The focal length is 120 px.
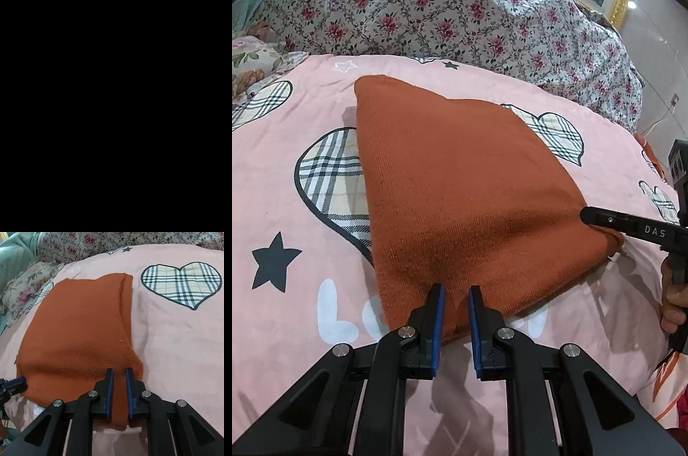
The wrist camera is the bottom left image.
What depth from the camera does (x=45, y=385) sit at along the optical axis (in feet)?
0.44

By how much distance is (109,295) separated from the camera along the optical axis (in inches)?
6.81

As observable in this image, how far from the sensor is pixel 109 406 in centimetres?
6.9

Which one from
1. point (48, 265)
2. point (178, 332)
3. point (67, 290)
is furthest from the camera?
point (48, 265)

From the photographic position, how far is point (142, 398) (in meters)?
0.07

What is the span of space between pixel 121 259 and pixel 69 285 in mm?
200

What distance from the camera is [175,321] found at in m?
0.14

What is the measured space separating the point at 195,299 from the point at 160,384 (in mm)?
157

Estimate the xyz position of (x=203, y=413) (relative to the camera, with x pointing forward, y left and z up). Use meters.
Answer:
(0.066, -0.083, -0.066)

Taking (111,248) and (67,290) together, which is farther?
(111,248)

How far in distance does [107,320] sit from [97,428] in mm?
129

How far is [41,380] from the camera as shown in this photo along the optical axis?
0.463ft

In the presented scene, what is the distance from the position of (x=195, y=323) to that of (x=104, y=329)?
0.12 metres

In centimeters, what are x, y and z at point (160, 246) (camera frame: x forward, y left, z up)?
(27.9, -17.2, 35.7)

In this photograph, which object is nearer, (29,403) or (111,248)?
(29,403)

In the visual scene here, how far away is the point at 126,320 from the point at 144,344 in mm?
39

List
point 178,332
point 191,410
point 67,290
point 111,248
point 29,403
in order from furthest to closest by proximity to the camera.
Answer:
point 111,248, point 67,290, point 29,403, point 178,332, point 191,410

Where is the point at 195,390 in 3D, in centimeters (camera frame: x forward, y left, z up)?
(8.3, -7.9, -4.6)

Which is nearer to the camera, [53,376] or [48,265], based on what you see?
[53,376]

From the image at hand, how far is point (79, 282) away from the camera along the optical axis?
0.842 feet

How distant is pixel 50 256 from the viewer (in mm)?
482

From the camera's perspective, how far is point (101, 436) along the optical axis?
0.09m

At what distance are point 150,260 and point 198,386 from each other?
1.124ft
